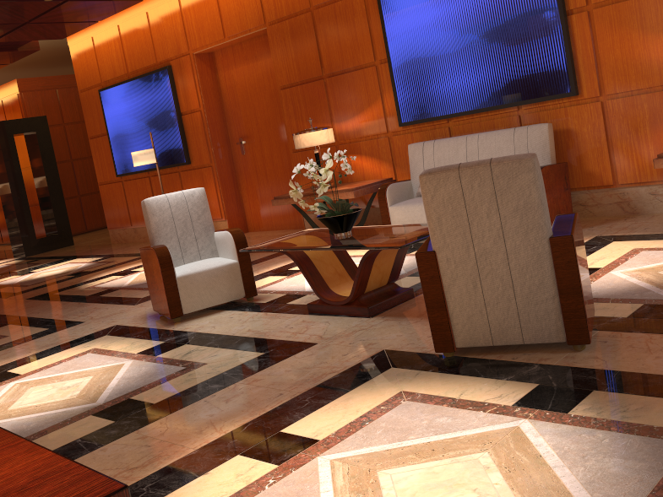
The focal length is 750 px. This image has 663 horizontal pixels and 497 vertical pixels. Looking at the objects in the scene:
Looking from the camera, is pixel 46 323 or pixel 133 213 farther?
pixel 133 213

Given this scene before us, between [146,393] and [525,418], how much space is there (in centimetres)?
211

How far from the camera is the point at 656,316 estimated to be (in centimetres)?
390

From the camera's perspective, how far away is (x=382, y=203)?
7653 millimetres

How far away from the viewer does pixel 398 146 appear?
8.27m

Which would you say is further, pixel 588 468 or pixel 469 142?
pixel 469 142

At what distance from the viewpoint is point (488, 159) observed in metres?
3.46

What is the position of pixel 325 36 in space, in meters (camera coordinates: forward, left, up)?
(8.57, 0.07, 2.46)

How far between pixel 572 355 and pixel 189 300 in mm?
3106

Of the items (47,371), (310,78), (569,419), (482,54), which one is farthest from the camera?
(310,78)

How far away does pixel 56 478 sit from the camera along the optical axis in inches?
70.6

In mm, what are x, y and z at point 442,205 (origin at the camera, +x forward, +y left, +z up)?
(3554, -525, 205)

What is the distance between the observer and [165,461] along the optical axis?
315cm

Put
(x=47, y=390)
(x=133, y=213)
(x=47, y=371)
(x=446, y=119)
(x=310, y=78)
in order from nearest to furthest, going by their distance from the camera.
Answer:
(x=47, y=390)
(x=47, y=371)
(x=446, y=119)
(x=310, y=78)
(x=133, y=213)

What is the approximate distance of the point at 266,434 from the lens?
3.26 m

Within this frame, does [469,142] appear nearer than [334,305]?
No

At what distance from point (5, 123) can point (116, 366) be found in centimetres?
990

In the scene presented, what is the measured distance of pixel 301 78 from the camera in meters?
8.98

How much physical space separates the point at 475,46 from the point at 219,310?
363 centimetres

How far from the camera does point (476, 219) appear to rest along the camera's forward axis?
3523 millimetres

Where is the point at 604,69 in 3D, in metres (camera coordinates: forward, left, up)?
(6.59, -2.38, 1.57)

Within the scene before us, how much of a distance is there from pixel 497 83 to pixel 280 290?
2972 mm

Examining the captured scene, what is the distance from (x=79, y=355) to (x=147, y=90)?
6.64 meters
